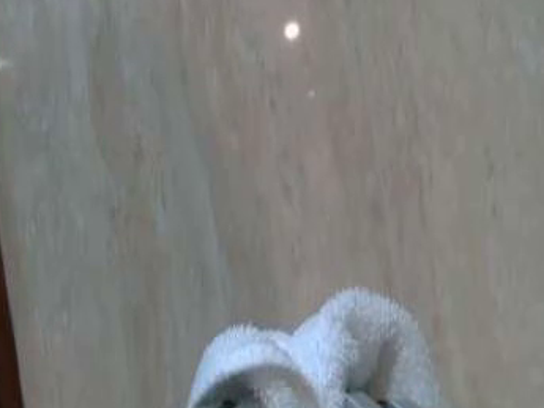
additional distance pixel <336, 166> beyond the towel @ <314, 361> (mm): 121
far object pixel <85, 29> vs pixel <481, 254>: pixel <85, 29>
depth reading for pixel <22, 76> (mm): 337
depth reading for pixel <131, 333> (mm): 320
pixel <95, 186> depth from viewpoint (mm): 327
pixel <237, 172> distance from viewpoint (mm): 312
